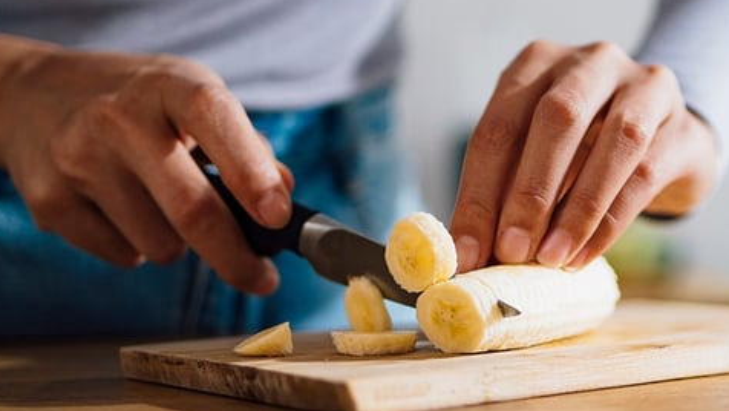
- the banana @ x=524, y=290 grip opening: 3cm.
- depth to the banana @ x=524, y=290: 84cm.
